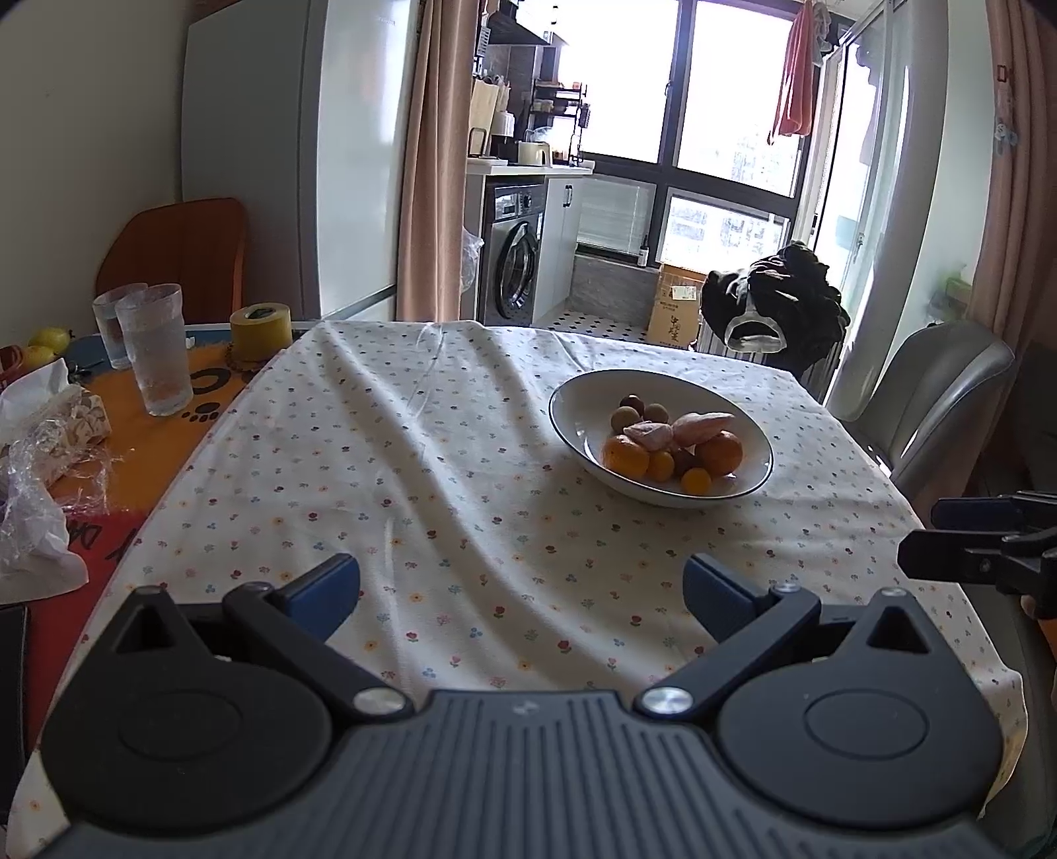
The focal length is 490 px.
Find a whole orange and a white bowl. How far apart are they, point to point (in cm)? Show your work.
Whole orange: pixel (621, 454), depth ≈ 38.1 cm
White bowl: pixel (581, 407), depth ≈ 46.3 cm
Offset across the image ≈ 4.8 cm
Depth offset = 46.3 − 38.1 = 8.2 cm
Total distance = √(offset across the image² + depth offset²) = √(4.8² + 8.2²) = 9.5 cm
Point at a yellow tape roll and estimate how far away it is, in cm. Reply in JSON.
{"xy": [262, 332], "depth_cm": 52.4}
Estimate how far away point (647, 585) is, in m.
0.317
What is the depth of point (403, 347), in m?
0.589
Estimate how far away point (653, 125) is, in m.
2.401
